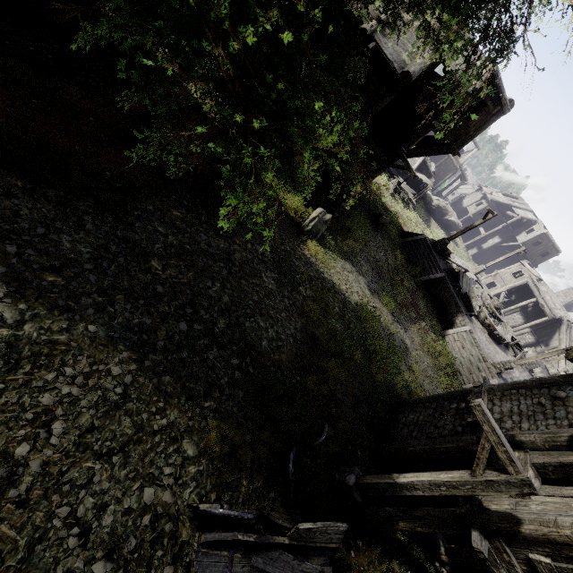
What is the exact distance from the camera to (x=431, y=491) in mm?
5660

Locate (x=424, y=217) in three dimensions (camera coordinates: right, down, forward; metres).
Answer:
(16.72, -8.39, 34.62)

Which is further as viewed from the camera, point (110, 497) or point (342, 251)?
point (342, 251)

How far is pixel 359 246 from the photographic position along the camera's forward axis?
18.0m

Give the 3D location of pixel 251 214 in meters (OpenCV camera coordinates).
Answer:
(-1.39, -2.84, 11.27)

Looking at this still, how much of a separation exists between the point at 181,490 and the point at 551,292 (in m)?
44.2

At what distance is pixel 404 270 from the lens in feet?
69.9

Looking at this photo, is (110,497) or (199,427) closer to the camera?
(110,497)

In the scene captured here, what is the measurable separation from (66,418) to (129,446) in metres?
1.08

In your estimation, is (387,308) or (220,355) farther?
(387,308)

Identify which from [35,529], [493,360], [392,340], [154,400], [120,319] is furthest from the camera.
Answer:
[493,360]

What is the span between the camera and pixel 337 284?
13.2 meters

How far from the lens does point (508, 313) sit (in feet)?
113

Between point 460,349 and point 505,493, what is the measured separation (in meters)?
16.8

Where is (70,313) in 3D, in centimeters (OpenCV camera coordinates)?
(-403, 51, 534)

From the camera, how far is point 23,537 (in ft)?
11.9

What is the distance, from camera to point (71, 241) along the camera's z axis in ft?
19.9

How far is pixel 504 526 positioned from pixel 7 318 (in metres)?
9.68

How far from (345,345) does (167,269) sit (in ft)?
21.9

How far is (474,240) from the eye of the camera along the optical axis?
4181cm

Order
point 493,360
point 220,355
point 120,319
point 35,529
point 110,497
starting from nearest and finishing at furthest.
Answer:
point 35,529
point 110,497
point 120,319
point 220,355
point 493,360

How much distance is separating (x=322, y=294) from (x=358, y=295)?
317cm

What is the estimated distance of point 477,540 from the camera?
219 inches
